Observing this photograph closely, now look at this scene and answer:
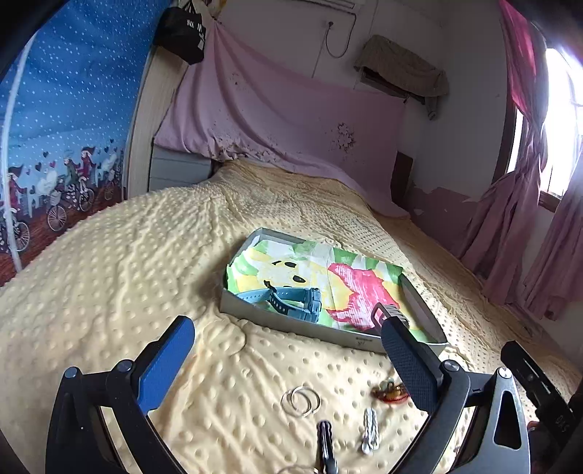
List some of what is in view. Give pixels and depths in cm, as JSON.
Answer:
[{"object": "pink sheet", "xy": [273, 109], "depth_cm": 137.0}, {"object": "yellow dotted bedspread", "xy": [109, 292], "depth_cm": 20.4}, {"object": "blue watch", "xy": [295, 299], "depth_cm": 30.9}, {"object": "black clip", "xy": [325, 443], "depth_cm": 14.3}, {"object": "bead", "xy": [390, 394], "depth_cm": 20.1}, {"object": "grey tray", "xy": [292, 326], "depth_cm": 25.1}]

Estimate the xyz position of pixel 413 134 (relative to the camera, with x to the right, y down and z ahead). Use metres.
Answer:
(1.073, -1.021, 1.503)

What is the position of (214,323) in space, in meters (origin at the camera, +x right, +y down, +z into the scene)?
(-0.084, 0.080, 0.239)

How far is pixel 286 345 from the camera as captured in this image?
234mm

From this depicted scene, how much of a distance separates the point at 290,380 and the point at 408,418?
14.6 cm

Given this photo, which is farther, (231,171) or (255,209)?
(231,171)

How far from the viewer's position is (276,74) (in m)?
1.28

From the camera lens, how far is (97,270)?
219 mm

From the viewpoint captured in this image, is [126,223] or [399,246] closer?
[126,223]

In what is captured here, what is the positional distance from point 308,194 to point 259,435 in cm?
103.4

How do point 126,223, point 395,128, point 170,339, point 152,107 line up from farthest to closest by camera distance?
point 395,128
point 152,107
point 126,223
point 170,339

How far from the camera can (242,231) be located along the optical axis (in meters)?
0.47

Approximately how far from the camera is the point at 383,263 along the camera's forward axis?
1.594 feet

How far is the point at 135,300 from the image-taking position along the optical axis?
216 mm

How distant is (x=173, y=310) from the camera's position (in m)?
0.23

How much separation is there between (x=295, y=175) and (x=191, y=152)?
63.9cm

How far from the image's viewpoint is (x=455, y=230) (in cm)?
110.0

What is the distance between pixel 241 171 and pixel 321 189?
0.46 metres
